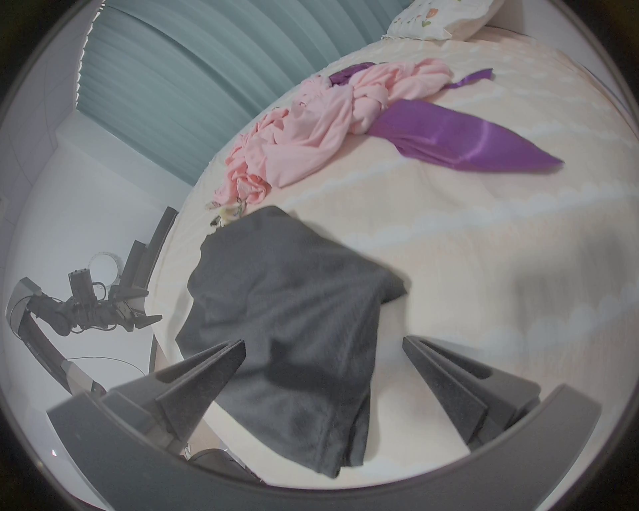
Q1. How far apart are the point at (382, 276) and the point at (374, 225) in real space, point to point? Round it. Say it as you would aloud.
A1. five centimetres

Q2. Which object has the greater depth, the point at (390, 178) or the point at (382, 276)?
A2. the point at (390, 178)

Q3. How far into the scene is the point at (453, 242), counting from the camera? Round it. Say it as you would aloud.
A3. nine centimetres

